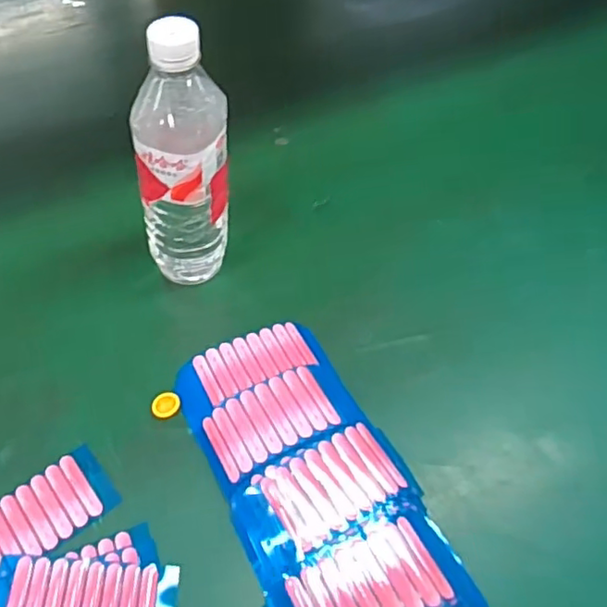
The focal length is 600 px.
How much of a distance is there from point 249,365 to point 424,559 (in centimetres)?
17.6

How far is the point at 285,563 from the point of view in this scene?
0.38 meters

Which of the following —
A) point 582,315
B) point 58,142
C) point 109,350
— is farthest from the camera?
point 58,142

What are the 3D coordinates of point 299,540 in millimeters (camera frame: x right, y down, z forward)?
(-7, 150, 387)

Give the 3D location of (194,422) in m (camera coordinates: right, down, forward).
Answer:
(-0.085, 0.089, 0.444)

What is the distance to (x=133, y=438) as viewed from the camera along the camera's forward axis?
448 millimetres

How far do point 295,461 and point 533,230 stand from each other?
0.34 meters

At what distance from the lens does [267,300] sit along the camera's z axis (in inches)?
20.99

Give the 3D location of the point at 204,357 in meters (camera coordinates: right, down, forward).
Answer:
(-0.082, 0.042, 0.465)

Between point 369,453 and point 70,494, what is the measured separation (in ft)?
0.69

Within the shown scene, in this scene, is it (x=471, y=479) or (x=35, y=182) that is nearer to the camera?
(x=471, y=479)

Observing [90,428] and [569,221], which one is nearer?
[90,428]

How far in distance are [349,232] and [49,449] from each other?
0.33 m

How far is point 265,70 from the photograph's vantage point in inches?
50.12

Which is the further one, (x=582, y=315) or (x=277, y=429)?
(x=582, y=315)

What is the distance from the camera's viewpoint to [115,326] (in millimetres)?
515

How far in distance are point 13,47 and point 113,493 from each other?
2.004ft

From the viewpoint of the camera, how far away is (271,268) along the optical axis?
0.55 meters

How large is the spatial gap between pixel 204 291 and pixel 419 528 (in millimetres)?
261

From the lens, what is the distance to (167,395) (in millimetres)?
460

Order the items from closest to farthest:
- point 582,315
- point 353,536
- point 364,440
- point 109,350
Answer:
point 353,536
point 364,440
point 109,350
point 582,315

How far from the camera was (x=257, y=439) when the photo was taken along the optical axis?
0.42 m

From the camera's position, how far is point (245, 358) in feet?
1.53
